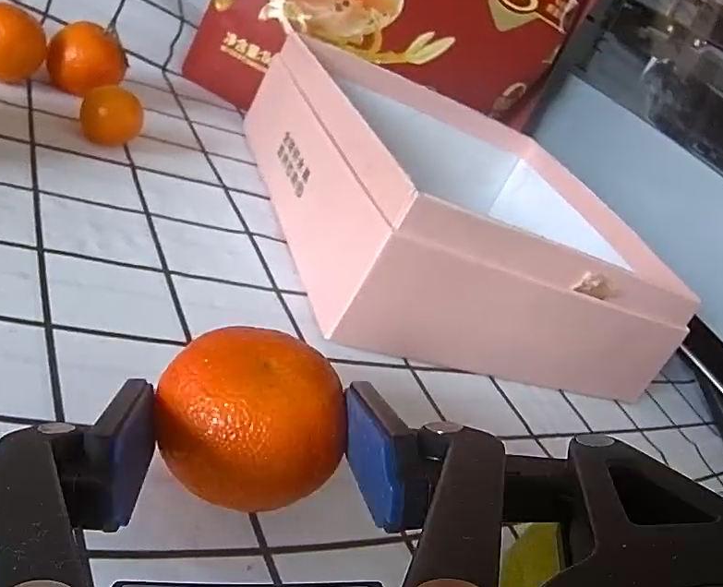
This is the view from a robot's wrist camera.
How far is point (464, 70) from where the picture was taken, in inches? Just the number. 17.5
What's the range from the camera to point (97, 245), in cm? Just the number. 23.3
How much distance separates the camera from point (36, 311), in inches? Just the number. 7.5
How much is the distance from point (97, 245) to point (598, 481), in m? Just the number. 0.197
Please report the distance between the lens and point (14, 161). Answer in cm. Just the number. 24.8
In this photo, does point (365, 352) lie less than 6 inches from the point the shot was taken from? No
